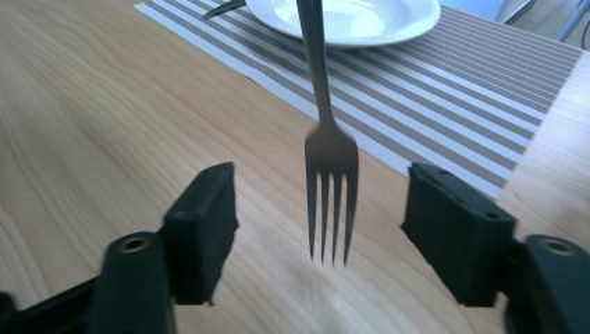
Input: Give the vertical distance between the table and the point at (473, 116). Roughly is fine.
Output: Around 0 centimeters.
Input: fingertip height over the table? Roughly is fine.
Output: Around 8 centimeters.
